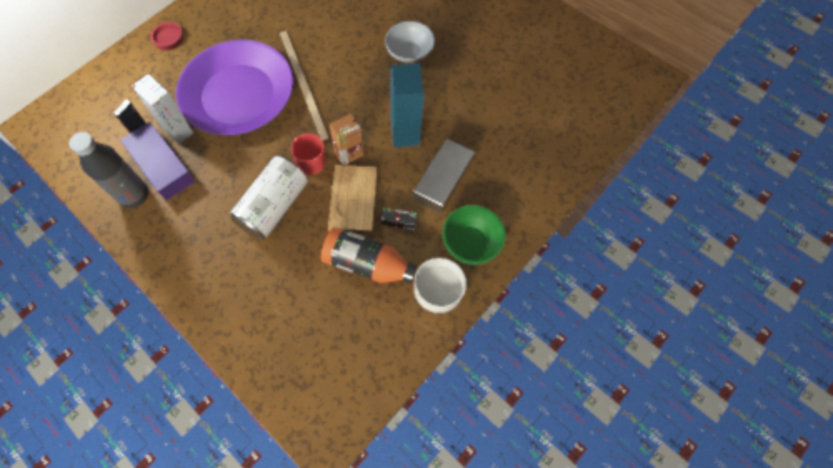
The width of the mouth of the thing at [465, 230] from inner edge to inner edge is 87mm.
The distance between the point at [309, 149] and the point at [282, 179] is 110mm.
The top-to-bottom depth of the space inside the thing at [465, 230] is 31mm.
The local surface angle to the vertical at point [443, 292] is 90°.
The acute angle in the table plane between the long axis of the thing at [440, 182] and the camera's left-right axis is 61°.
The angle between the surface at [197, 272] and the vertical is 90°.
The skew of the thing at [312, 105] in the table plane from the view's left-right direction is 68°.
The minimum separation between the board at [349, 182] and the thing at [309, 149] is 19mm.
